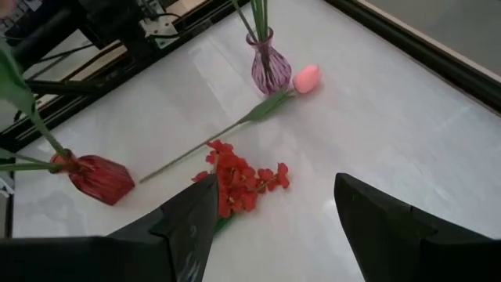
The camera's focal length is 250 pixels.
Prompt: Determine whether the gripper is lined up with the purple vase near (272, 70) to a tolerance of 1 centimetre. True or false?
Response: False

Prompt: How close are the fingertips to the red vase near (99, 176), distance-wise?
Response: About 35.9 centimetres

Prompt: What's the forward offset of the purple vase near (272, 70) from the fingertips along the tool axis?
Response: About 30.0 centimetres

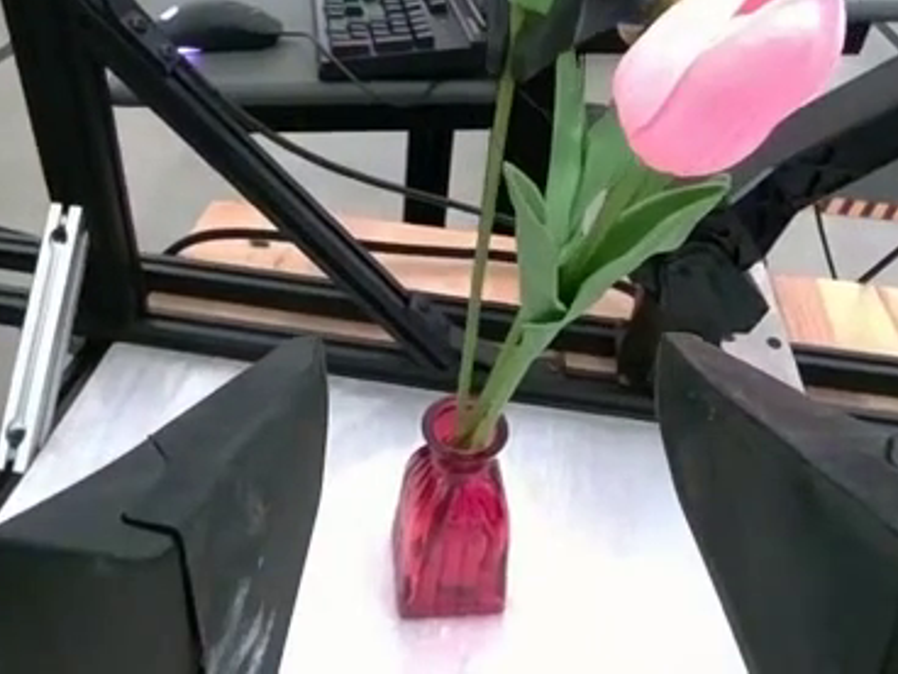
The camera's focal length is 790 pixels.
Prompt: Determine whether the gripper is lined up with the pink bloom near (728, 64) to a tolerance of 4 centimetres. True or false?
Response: False

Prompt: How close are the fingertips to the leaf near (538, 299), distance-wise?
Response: About 13.0 centimetres

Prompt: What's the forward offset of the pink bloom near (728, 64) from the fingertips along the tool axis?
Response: About 5.5 centimetres

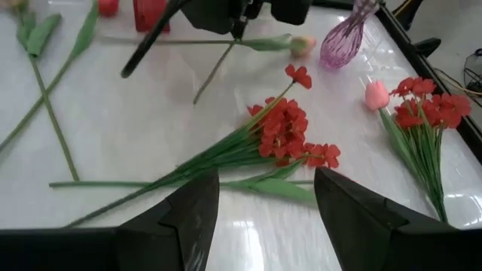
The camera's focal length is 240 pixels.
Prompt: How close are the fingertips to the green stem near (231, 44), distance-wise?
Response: About 34.0 centimetres

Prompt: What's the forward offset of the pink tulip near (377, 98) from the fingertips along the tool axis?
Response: About 28.3 centimetres

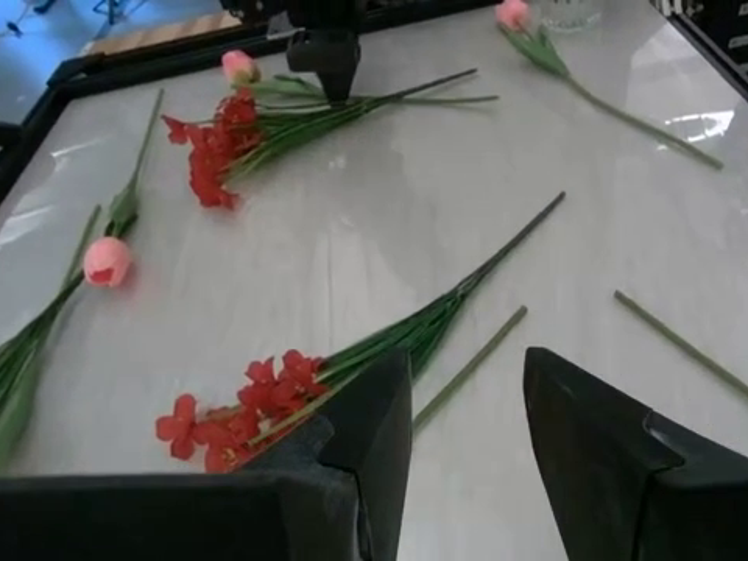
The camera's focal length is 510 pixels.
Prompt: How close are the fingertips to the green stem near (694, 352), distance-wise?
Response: About 23.0 centimetres

